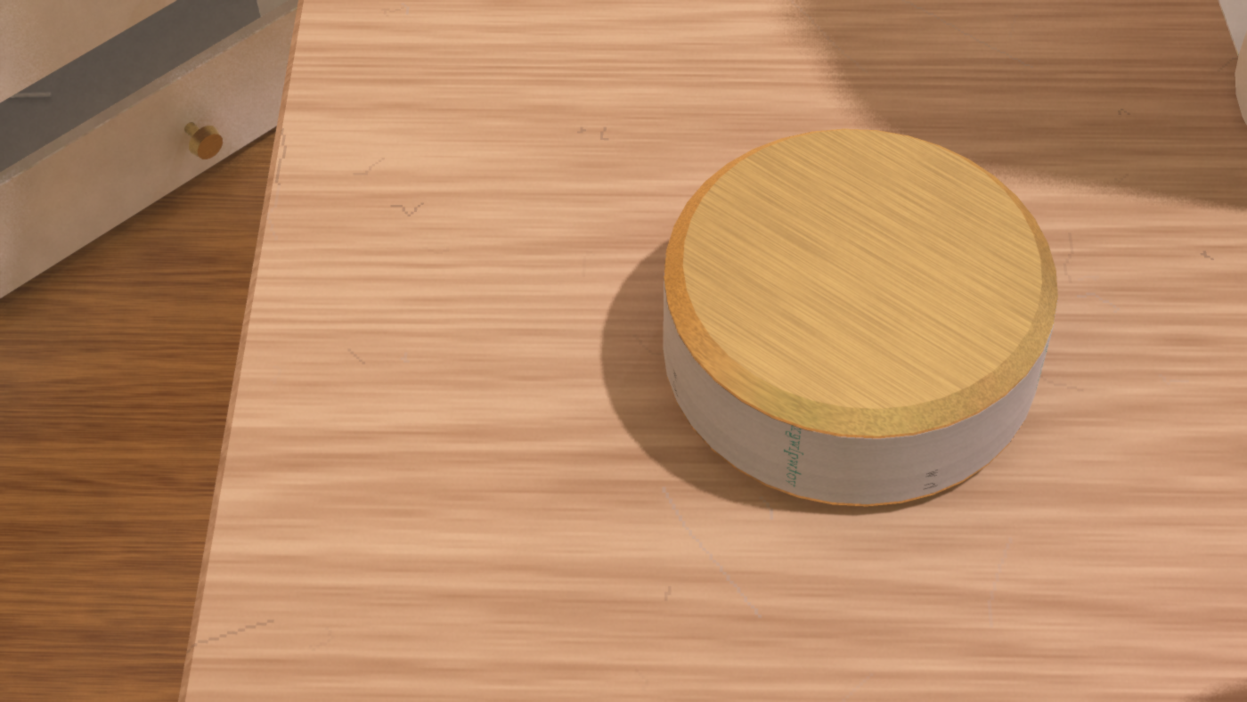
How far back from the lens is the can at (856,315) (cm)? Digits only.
42.2
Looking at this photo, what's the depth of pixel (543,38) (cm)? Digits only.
52.1
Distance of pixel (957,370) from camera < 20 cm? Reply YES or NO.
NO
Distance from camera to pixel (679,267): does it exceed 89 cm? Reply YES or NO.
NO
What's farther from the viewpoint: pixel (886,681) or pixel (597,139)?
pixel (597,139)
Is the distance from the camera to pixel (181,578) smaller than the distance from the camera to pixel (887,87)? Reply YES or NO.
NO
